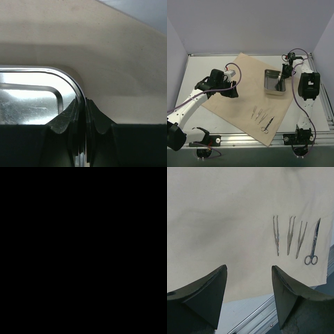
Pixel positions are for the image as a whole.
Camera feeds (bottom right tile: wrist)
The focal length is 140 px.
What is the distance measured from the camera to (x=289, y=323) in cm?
7.5

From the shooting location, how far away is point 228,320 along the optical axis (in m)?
0.34

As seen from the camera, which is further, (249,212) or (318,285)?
(318,285)

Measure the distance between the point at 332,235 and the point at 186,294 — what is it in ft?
1.50

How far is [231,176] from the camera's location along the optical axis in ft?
0.89

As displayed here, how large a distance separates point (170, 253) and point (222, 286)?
18.0 centimetres

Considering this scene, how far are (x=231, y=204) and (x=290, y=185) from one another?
0.501 ft

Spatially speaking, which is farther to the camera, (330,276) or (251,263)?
(330,276)

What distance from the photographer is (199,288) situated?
8.4 centimetres

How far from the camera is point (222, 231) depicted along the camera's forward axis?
11.24 inches

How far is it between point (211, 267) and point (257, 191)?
0.19m

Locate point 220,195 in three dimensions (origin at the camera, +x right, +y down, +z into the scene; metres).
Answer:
(-0.058, -0.109, 0.270)

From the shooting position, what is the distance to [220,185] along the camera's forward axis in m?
0.27

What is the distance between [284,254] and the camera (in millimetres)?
355

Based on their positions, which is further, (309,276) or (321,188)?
(309,276)

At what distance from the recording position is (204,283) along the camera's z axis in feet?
0.30

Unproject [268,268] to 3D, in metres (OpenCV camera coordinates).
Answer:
(0.044, 0.045, 0.344)

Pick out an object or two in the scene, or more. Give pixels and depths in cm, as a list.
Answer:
- tweezers [289,235]: 35.0 cm
